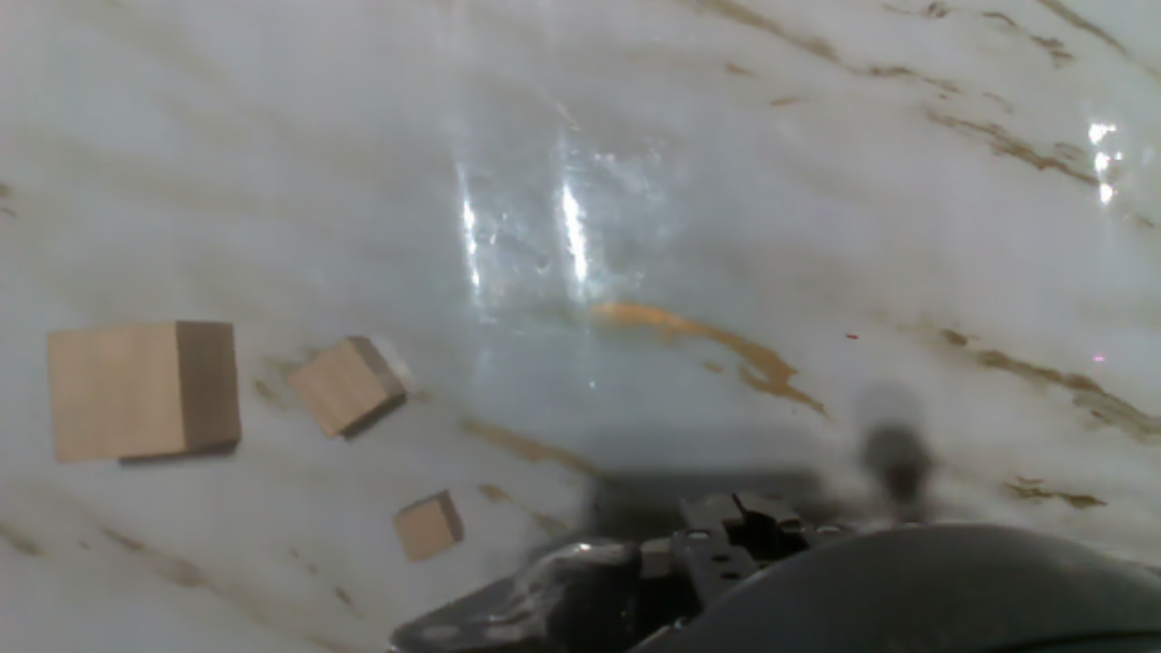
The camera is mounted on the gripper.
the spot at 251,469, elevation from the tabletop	0.000 m
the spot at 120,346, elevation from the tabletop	0.047 m
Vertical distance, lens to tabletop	0.352 m
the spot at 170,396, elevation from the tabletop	0.046 m
